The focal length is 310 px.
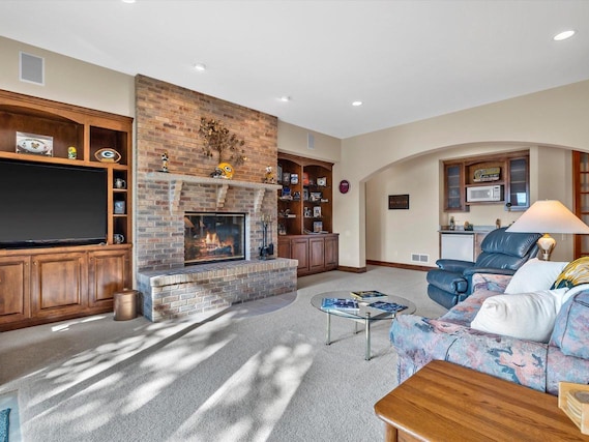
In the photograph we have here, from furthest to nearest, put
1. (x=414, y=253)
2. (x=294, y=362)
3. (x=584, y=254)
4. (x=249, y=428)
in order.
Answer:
(x=414, y=253) > (x=584, y=254) > (x=294, y=362) > (x=249, y=428)

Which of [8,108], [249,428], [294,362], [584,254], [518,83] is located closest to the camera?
[249,428]

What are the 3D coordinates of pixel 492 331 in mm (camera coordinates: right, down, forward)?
(909, 510, 1480)

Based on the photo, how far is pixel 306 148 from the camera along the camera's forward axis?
6.27 meters

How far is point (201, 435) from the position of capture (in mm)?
1692

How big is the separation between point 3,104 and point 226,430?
12.3 ft

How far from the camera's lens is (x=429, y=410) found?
106 centimetres

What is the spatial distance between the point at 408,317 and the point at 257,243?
3.73 m

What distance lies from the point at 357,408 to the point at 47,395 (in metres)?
2.05

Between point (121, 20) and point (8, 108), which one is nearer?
point (121, 20)

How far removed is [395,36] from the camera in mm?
3083

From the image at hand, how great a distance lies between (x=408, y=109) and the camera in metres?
5.12

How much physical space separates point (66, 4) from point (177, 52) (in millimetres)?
1009

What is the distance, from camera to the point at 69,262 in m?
3.45

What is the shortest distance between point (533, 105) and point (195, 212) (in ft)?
16.3

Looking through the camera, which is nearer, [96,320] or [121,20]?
[121,20]

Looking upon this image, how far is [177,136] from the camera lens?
4.25m

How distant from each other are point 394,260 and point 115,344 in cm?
635

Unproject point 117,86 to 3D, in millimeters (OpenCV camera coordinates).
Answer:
(-2190, -1665, 3769)

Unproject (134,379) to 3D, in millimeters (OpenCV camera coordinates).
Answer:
(-1177, 1159, 2239)

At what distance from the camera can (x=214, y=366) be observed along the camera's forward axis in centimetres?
247

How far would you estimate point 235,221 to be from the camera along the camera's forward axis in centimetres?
504

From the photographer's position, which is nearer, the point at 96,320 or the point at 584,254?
the point at 96,320
